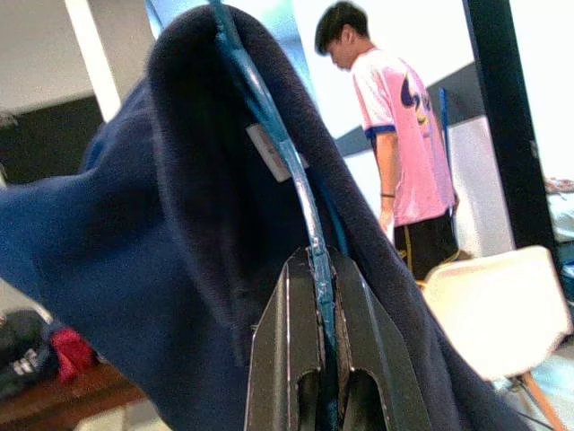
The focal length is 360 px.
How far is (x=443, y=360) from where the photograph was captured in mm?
117

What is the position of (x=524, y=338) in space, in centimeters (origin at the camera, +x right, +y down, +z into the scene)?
(56.9, 30.7, 86.0)

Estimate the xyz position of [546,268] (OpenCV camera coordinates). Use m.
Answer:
(0.598, 0.132, 0.826)

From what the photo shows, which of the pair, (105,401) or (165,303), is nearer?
(165,303)

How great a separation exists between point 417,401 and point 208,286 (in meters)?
0.07

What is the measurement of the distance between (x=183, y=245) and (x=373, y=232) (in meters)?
0.06

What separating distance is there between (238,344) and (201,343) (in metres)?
0.02

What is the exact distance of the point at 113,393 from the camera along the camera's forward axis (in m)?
0.82

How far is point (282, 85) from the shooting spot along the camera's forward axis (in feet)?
0.33

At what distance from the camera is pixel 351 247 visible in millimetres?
105

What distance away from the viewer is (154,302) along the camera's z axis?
0.13 meters

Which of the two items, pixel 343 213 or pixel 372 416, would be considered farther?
pixel 343 213

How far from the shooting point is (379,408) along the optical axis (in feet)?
0.21

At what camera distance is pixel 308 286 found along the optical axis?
81 millimetres

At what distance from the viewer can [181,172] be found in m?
0.11

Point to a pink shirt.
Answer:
(403, 152)

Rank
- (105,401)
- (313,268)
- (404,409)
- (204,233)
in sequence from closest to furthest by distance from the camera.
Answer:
(404,409), (313,268), (204,233), (105,401)

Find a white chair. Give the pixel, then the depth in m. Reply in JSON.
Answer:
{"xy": [493, 295], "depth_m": 0.830}

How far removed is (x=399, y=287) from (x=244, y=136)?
6.6cm
